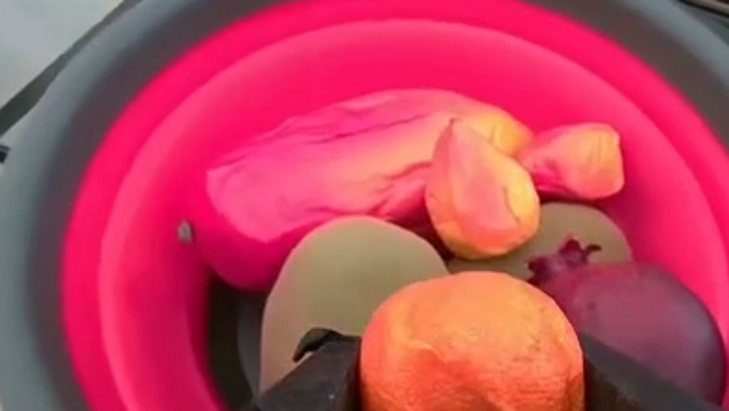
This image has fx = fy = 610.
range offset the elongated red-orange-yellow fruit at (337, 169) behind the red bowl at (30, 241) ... 3 cm
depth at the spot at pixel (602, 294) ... 12 cm
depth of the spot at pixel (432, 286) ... 10 cm
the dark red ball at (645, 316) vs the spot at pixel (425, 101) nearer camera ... The dark red ball at (645, 316)
